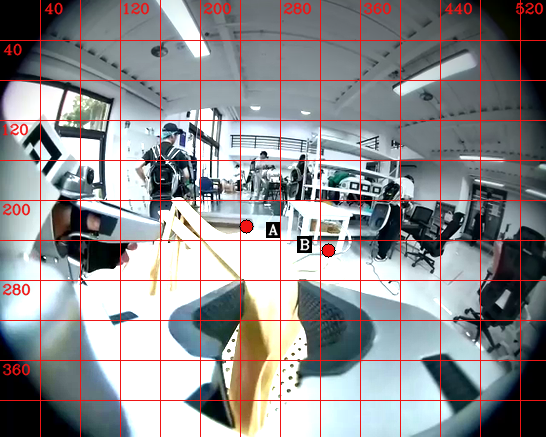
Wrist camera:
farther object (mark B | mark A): mark A
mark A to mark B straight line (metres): 1.59
